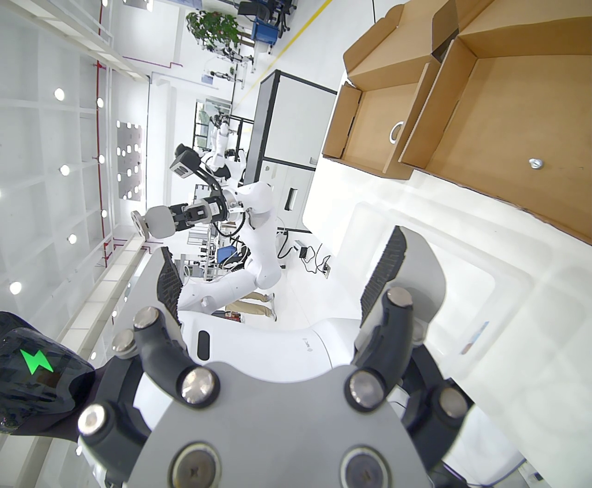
1. In terms of distance from the camera, does the spot at column 125, row 259 exceed the spot at column 82, row 324?
yes
2. Is the gap between the camera and the spot at column 83, row 163 smaller than 7 m?
yes
3. For this photo, is the spot at column 307, row 291 or the spot at column 495, row 390 closer to the camera?
the spot at column 495, row 390
4. Which sits in front relative to the camera, the spot at column 323, row 134 or the spot at column 58, row 422?
the spot at column 58, row 422
5. What is the distance between the spot at column 125, row 259 and the spot at column 495, row 390, measured point to point? Answer in meters. Round it.
6.6 m
